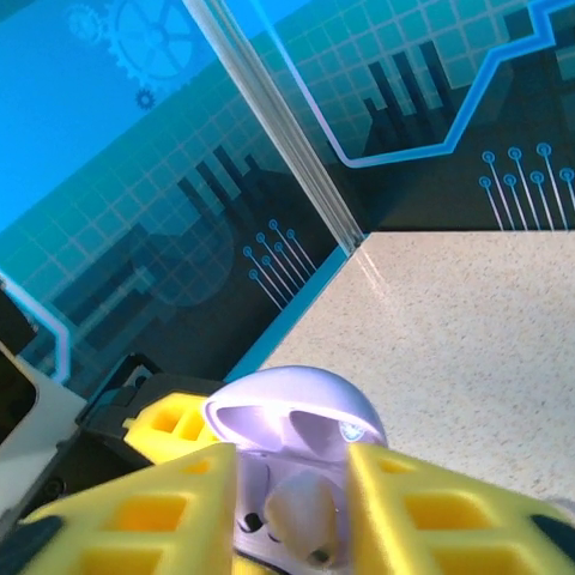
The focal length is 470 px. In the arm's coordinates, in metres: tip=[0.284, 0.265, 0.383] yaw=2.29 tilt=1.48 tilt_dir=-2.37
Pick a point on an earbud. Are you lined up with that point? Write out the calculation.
Earbud: at (296, 516)
Spot straight below the gripper: (318, 493)
Error right in the picture ~ -0.005 m
Error up in the picture ~ -0.004 m
Picture right, in the arm's axes = (cos(yaw), sin(yaw)) = (cos(2.29), sin(2.29)) = (-0.659, 0.752)
Picture up, in the arm's axes = (-sin(yaw), cos(yaw)) = (-0.752, -0.659)
Move = error right * picture right + error up * picture up = -0.005 * (-0.659, 0.752) + (-0.004) * (-0.752, -0.659) = (0.006, -0.001) m
Target = tip + move = (0.284, 0.265) + (0.006, -0.001) = (0.290, 0.264) m
Distance to move = sqrt(0.006**2 + (-0.001)**2) = 0.006 m
Lined up (within 0.02 m)? 0.006 < 0.02, so yes
